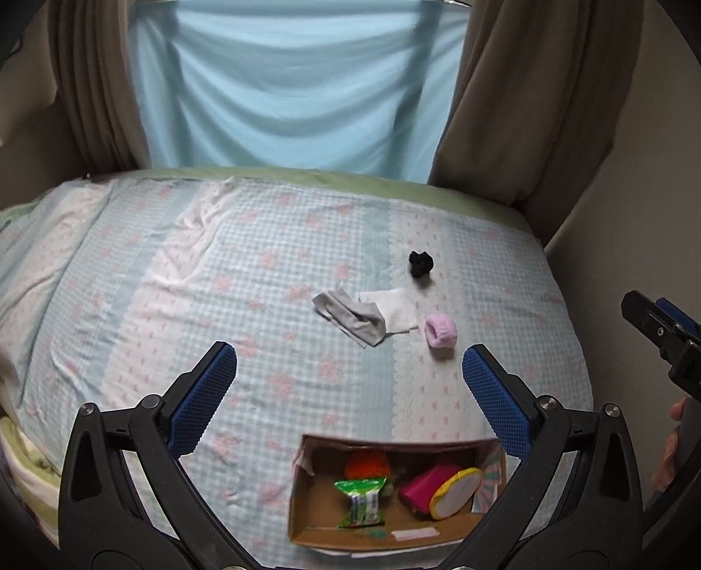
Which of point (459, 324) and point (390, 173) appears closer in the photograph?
point (459, 324)

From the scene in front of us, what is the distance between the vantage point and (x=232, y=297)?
20.62 inches

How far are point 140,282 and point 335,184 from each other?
0.608 metres

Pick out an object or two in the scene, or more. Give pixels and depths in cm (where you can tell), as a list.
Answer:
- bed (272, 245): 61.7 cm
- grey cloth (355, 317): 53.0 cm
- green snack packet (361, 501)
- cardboard box (306, 495): 30.6 cm
- magenta pouch (427, 487): 30.7 cm
- white cloth (396, 311): 54.7 cm

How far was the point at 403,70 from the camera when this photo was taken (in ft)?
2.360

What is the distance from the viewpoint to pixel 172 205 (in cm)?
66.7

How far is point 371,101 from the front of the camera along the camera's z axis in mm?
822

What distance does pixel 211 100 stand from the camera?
789mm

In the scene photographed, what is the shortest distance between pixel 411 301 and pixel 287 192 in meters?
0.448

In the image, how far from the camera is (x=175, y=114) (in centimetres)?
80.8

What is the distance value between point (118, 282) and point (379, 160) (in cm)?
99.0

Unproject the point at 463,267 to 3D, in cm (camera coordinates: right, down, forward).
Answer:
(28.4, -0.3, 64.2)

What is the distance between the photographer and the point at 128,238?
578mm

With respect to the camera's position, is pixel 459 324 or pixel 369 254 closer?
pixel 459 324

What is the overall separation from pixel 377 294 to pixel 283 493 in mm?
435

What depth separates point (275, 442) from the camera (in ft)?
1.215

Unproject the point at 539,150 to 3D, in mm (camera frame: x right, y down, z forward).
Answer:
(595, -372, 639)

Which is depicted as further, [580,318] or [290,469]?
[580,318]
